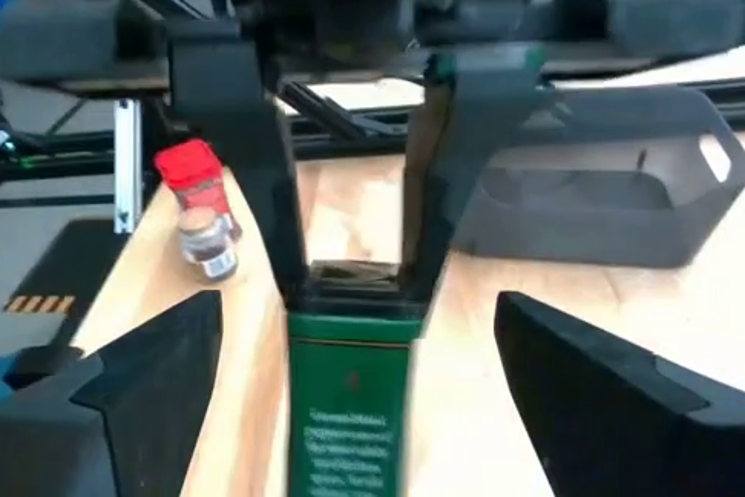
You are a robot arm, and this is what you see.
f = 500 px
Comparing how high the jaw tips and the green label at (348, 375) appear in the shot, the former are higher.
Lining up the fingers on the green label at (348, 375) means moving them 2 millimetres to the left and 20 millimetres down.
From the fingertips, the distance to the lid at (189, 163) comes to 344 millimetres.
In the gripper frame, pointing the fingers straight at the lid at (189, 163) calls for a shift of 116 millimetres to the left and 48 millimetres down.
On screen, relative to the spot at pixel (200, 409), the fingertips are higher.
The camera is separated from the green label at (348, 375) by 119 millimetres.
